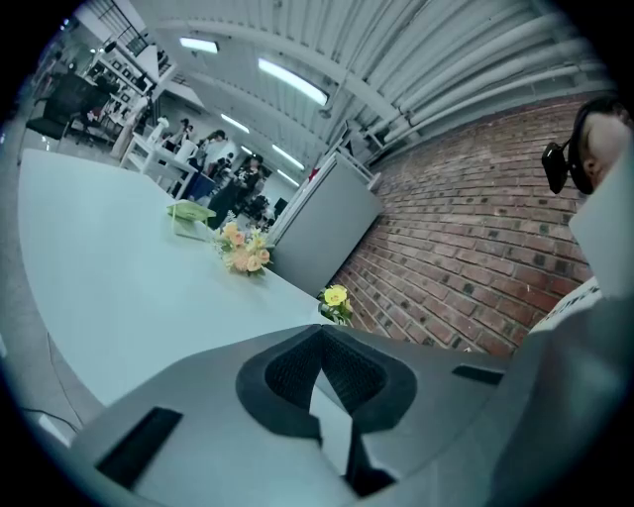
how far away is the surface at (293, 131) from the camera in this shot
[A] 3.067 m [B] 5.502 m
A
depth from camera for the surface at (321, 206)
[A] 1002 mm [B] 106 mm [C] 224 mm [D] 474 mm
A
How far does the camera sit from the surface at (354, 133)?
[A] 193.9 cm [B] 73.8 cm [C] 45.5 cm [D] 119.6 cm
A
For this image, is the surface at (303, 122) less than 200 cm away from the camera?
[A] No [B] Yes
A
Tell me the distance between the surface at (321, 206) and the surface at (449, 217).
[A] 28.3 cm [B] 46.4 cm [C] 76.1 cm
C
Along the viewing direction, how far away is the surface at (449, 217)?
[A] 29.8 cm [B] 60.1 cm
B
